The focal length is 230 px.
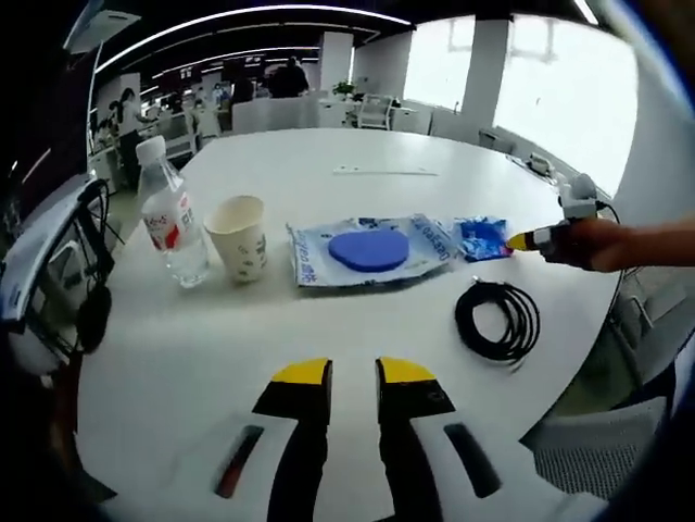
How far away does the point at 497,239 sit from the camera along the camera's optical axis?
1.159 feet

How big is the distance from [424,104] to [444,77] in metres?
0.664

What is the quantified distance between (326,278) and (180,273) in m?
0.175

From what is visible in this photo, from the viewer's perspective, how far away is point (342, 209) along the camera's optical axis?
38.4cm

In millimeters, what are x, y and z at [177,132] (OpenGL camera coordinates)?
(-1953, 1403, -1669)

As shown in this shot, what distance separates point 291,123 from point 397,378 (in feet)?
3.805

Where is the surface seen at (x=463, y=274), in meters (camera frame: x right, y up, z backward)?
(0.150, -0.021, -0.292)

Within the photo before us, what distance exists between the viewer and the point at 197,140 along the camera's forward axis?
190.4cm

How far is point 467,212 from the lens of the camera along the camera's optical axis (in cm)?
43.7

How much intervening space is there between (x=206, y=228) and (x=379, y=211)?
0.281 metres

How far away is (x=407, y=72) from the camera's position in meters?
3.361

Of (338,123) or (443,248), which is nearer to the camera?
(443,248)

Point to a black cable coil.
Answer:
(497, 319)

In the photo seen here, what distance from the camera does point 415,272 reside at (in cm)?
27.1

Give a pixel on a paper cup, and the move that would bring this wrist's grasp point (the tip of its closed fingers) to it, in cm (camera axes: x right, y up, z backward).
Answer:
[240, 237], offset (-10.4, 7.1, -7.3)

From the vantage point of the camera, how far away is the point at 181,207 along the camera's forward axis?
17.6 cm

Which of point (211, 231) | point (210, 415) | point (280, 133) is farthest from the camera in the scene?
point (280, 133)

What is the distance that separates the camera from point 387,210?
0.399 metres

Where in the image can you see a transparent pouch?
(369, 250)

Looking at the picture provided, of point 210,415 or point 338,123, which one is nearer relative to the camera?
point 210,415
